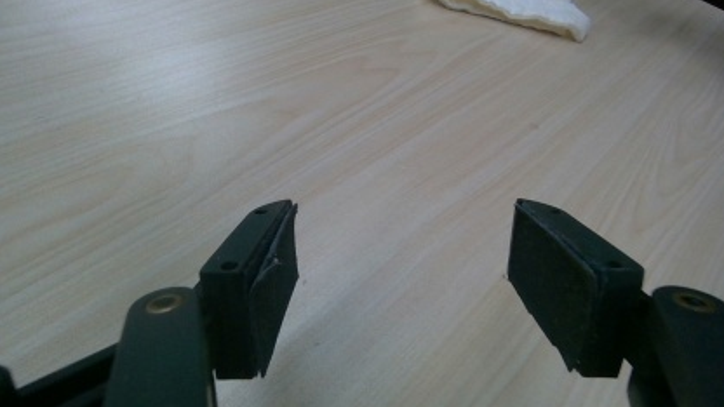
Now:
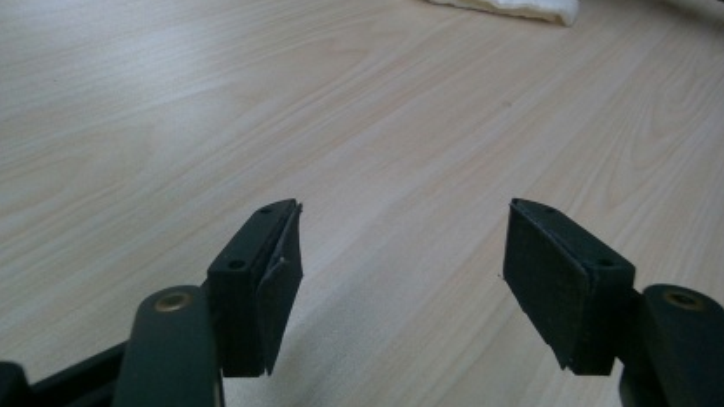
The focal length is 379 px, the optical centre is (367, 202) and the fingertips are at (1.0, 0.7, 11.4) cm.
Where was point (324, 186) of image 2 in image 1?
[360, 203]
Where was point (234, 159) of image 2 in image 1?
[273, 172]
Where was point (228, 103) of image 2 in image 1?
[267, 117]
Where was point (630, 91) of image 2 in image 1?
[654, 116]
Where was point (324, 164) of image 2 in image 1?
[360, 180]
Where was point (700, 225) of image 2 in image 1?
out of view
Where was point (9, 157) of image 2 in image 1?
[61, 164]
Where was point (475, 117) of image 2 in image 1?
[502, 137]
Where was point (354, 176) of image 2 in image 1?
[388, 193]
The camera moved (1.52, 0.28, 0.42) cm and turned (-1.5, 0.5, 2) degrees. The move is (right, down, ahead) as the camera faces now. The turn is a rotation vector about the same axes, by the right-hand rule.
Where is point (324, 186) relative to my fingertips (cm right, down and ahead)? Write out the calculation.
Match in image 1: (360, 203)
Lens distortion: small
With the camera's turn undone = (360, 203) rotated by (1.5, -0.5, -2) degrees = (357, 193)
Disparity in x = 357 − 324 = 33 px
Pixels from centre = 357 − 367 = -10 px
Depth = (focal length × move right − pixels from centre × move ahead) ÷ disparity = (379 × 1.52 − (-10) × 0.42) ÷ 33 = (576.08 − (-4.2)) ÷ 33 = 580.28 ÷ 33 = 17.6 cm
Right of the camera = (x − centre x) × depth ÷ focal length = (324 − 367) × 17.6 ÷ 379 = -2.0 cm
Down from the camera = (y − centre y) × depth ÷ focal length = (186 − 202) × 17.6 ÷ 379 = -0.7 cm
Offset = (right, down, depth) − fingertips = (-2.0, -0.7, 17.6) − (1.0, 0.7, 11.4) = (-3.0, -1.4, 6.2) cm
Between the fingers? no
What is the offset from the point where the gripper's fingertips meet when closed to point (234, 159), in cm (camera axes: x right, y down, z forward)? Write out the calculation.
Match in image 1: (273, 172)
Lens distortion: small
With the camera's turn undone = (273, 172) rotated by (1.5, -0.5, -2) degrees = (268, 165)
Disparity in x = 268 − 234 = 34 px
Pixels from centre = 268 − 367 = -99 px
Depth = (focal length × move right − pixels from centre × move ahead) ÷ disparity = (379 × 1.52 − (-99) × 0.42) ÷ 34 = (576.08 − (-41.58)) ÷ 34 = 617.66 ÷ 34 = 18.2 cm
Right of the camera = (x − centre x) × depth ÷ focal length = (234 − 367) × 18.2 ÷ 379 = -6.4 cm
Down from the camera = (y − centre y) × depth ÷ focal length = (159 − 202) × 18.2 ÷ 379 = -2.1 cm
Offset = (right, down, depth) − fingertips = (-6.4, -2.1, 18.2) − (1.0, 0.7, 11.4) = (-7.4, -2.8, 6.8) cm
Between the fingers? no
